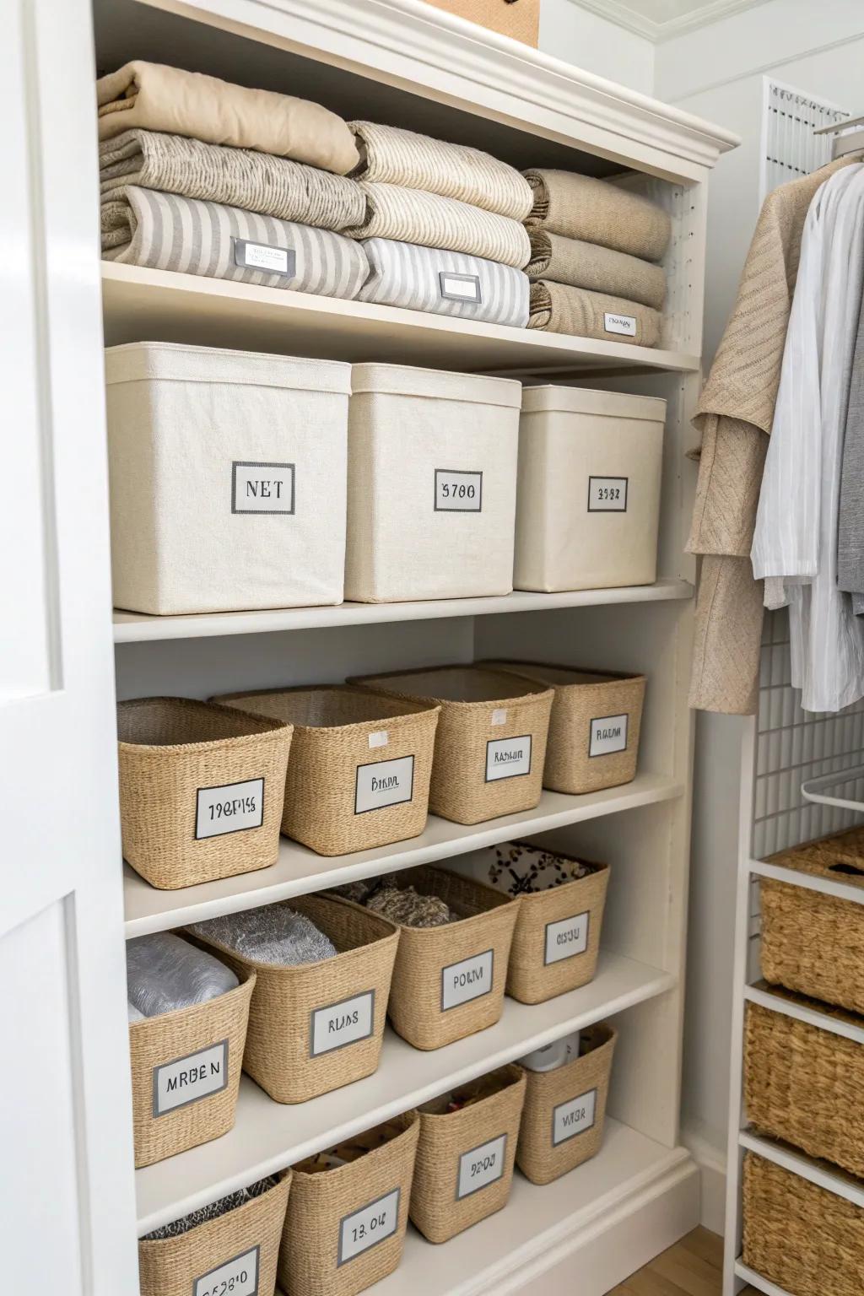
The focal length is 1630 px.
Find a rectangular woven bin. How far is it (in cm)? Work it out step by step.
Pixel: (351, 766)
Opposite edges: (278, 688), (416, 834)
Apparent size = sqrt((416 - 278)^2 + (834 - 688)^2) = 201 px
True size ≈ 27.9 cm
Depth = focal length * true size / apparent size = 1630 * 27.9 / 201 = 226.3 cm
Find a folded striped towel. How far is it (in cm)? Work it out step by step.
Pixel: (227, 245)
Opposite edges: (103, 219), (367, 271)
Apparent size = sqrt((367 - 103)^2 + (271 - 219)^2) = 269 px
True size ≈ 32.6 cm
Depth = focal length * true size / apparent size = 1630 * 32.6 / 269 = 197.5 cm
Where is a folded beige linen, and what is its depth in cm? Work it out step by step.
Pixel: (223, 114)
Opposite edges: (96, 89), (355, 145)
Apparent size = sqrt((355 - 96)^2 + (145 - 89)^2) = 265 px
True size ≈ 31.9 cm
Depth = focal length * true size / apparent size = 1630 * 31.9 / 265 = 196.2 cm
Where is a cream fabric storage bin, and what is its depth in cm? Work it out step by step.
Pixel: (224, 477)
Opposite edges: (201, 348), (247, 607)
Apparent size = sqrt((247 - 201)^2 + (607 - 348)^2) = 263 px
True size ≈ 32.4 cm
Depth = focal length * true size / apparent size = 1630 * 32.4 / 263 = 200.8 cm
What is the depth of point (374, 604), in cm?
218.8
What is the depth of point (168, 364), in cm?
193.9
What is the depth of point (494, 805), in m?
2.456
